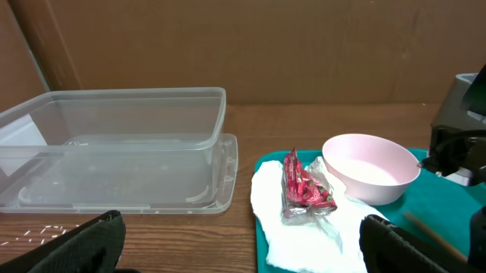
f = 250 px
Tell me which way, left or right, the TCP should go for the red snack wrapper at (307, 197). right
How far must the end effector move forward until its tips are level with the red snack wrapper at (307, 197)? 0.165 m
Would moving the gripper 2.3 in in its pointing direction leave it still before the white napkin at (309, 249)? yes
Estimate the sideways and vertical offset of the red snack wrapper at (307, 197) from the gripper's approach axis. 0.078 m to the right, 0.124 m down
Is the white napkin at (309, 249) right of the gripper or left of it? right
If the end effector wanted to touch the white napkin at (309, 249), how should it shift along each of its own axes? 0.068 m to the right, 0.141 m down, 0.105 m forward
